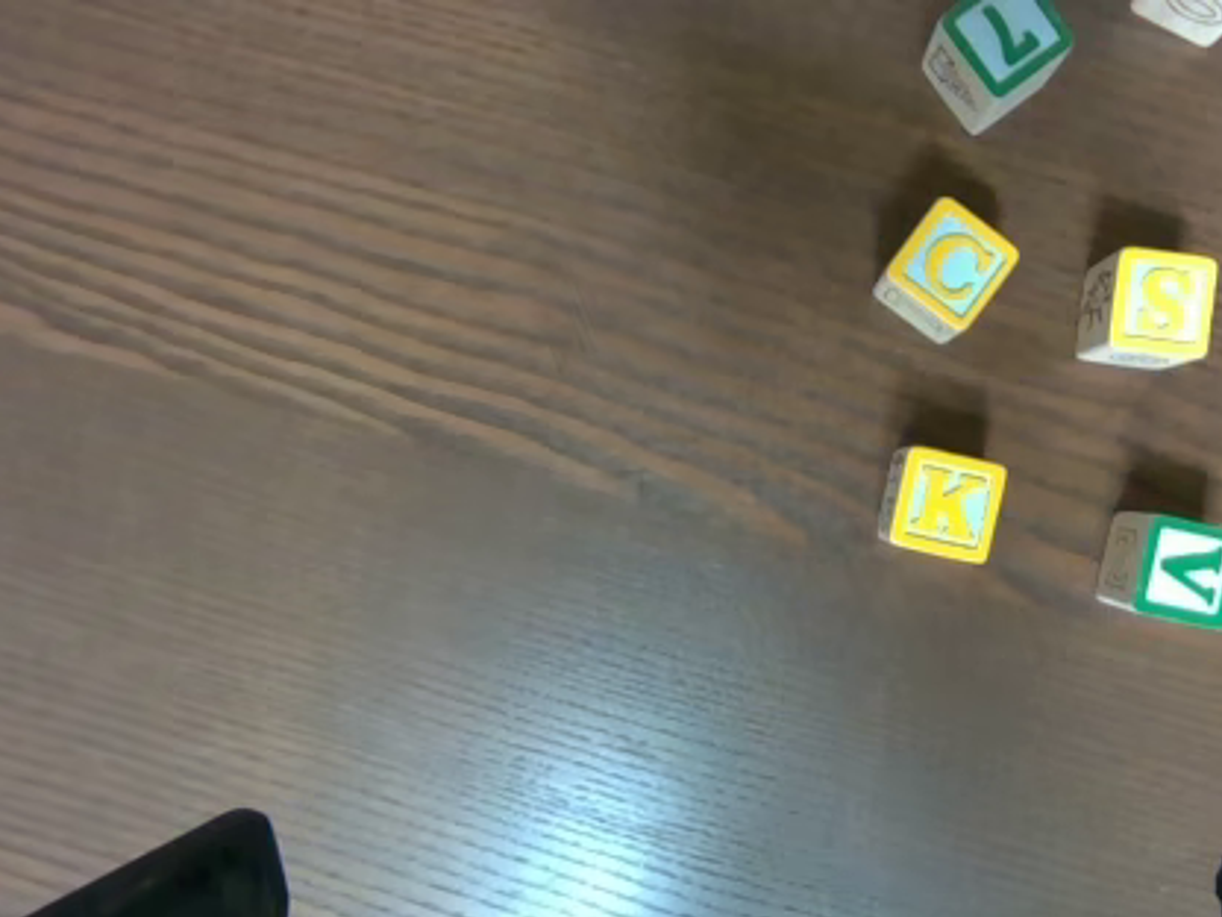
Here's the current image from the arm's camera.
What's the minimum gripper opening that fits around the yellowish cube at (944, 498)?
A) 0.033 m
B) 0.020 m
A
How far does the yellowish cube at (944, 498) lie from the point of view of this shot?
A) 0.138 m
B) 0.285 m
B
